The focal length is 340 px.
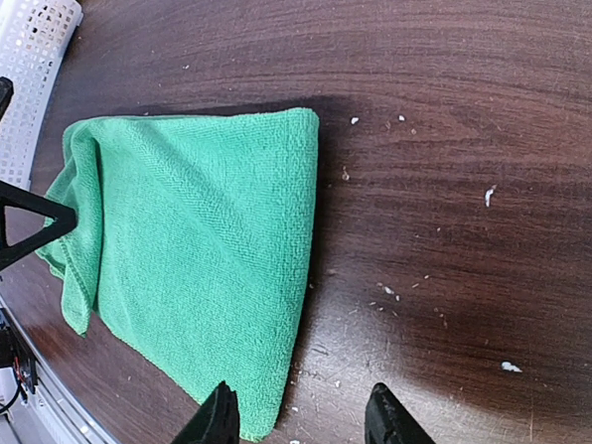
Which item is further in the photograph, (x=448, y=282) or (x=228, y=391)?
(x=448, y=282)

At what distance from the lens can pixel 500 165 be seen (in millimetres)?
114

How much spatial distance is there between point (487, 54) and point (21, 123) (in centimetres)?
47.4

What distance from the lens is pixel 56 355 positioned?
0.986 ft

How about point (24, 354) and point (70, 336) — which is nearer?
point (70, 336)

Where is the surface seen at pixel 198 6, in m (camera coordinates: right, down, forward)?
(-0.072, -0.159, 0.207)

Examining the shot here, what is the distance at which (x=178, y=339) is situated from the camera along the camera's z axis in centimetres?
17.3

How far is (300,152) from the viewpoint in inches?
5.20

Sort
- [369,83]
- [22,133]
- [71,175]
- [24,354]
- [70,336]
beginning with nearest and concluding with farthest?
1. [369,83]
2. [71,175]
3. [70,336]
4. [22,133]
5. [24,354]

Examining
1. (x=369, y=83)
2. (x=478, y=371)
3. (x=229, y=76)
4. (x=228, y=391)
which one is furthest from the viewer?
(x=229, y=76)

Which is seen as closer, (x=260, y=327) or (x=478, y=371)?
(x=478, y=371)

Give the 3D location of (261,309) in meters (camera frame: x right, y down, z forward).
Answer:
(-0.015, 0.038, 0.144)

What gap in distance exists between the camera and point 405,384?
0.416ft

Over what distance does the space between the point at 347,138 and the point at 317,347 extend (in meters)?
0.096

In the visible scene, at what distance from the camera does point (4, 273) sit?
17.19 inches

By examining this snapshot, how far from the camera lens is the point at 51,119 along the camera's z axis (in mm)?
334

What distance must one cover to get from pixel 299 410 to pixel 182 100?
0.646 feet

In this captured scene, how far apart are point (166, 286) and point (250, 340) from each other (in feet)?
0.207

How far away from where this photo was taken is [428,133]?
0.129m

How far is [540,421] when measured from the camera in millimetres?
96

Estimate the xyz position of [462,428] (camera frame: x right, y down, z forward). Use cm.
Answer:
(7.1, 8.8, 11.2)

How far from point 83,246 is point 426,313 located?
0.228 metres

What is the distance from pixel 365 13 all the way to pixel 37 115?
41.7 centimetres
